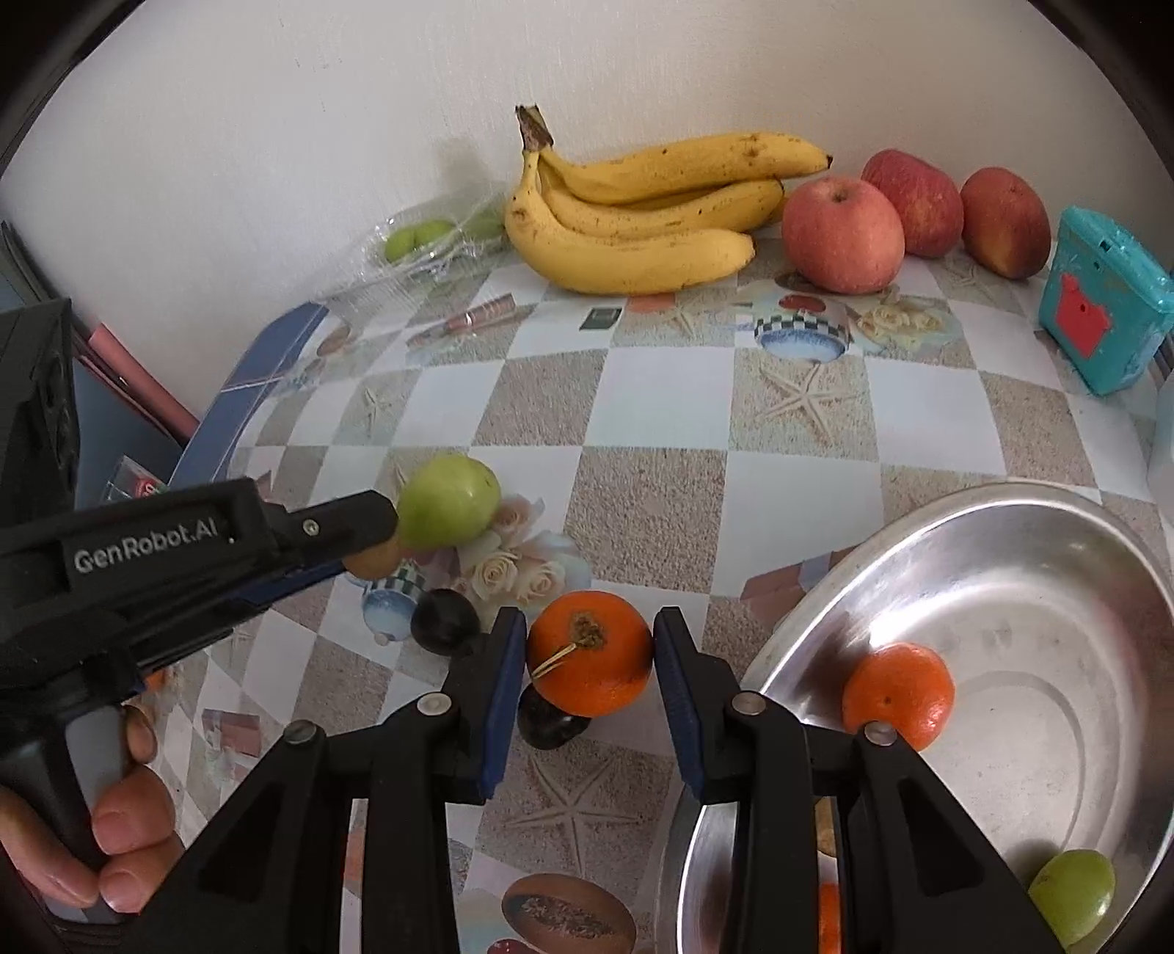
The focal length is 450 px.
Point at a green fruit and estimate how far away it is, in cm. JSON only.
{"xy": [450, 498], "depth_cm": 18.4}
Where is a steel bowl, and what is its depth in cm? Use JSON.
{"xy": [963, 588], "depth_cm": 11.8}
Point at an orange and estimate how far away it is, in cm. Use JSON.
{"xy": [588, 647], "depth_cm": 11.0}
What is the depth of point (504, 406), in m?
0.242
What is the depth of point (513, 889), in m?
0.126
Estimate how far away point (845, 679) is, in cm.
12.3
